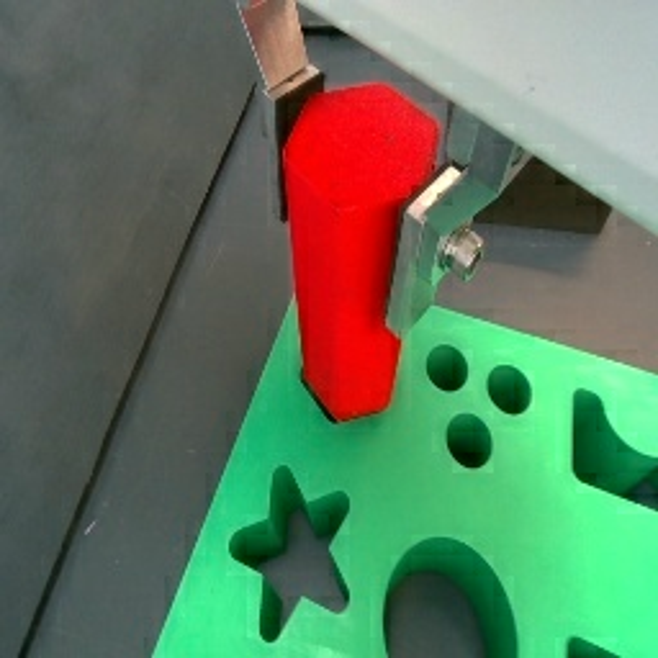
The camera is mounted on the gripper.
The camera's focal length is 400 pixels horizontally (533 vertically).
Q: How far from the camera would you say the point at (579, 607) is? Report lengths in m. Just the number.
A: 0.160
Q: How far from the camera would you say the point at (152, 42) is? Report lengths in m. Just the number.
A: 0.352
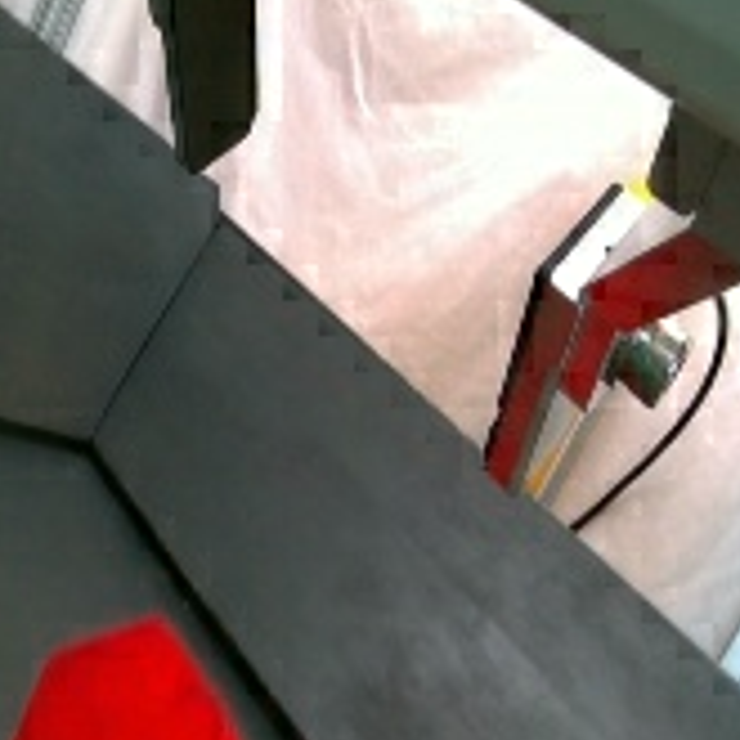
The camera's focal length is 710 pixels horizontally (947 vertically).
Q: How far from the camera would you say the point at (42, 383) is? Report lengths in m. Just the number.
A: 0.429
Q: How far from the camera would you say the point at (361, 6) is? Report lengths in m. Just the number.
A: 0.730
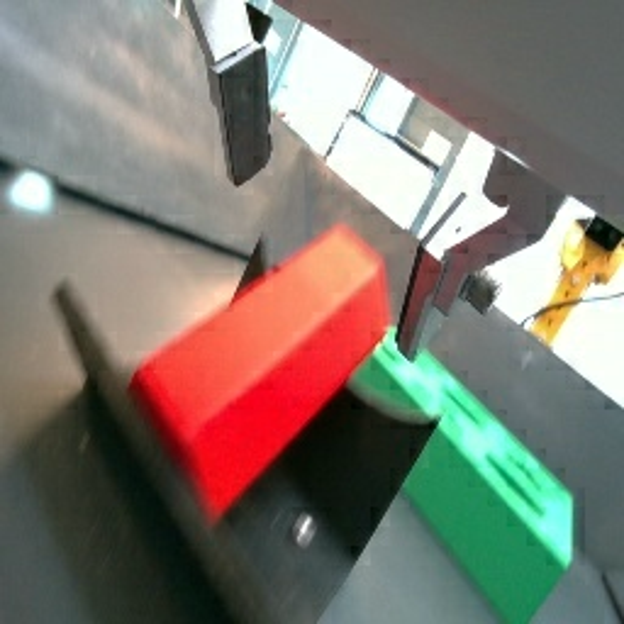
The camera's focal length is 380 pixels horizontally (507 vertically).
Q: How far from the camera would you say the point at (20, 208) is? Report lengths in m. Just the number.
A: 0.239
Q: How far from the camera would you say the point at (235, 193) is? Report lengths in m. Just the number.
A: 0.492
